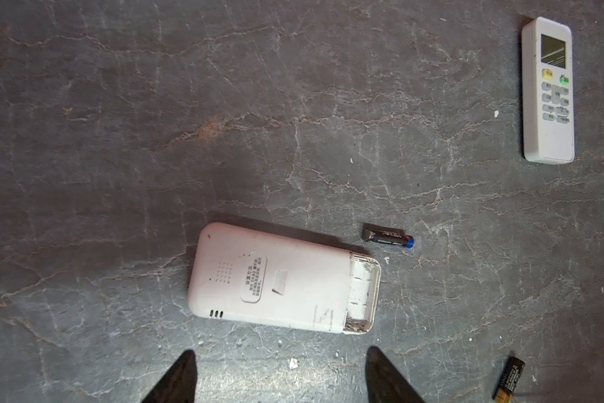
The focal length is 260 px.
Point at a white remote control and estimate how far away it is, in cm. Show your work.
Location: (545, 37)
Edge pixels: (545, 18), (549, 163)
Size in pixels = √((549 - 545)² + (163 - 18)²) = 145 px
Physical size ≈ 13.4 cm
Distance from the camera = focal length · physical size / size in pixels = 260 · 13.4 / 145 = 24.0 cm
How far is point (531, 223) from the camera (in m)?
0.26
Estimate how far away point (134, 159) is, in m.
0.16
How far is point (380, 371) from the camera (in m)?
0.08
